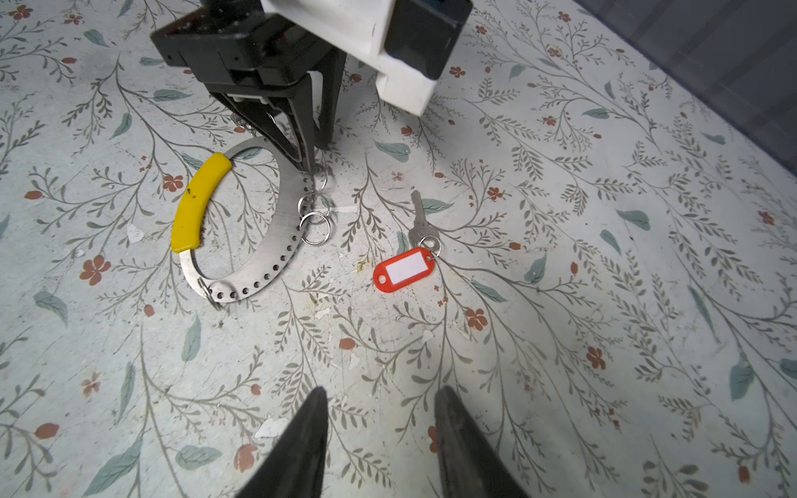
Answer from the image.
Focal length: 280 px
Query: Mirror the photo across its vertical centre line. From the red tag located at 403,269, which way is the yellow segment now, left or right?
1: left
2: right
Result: 2
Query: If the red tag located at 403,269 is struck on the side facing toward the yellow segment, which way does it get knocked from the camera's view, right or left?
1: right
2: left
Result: 1
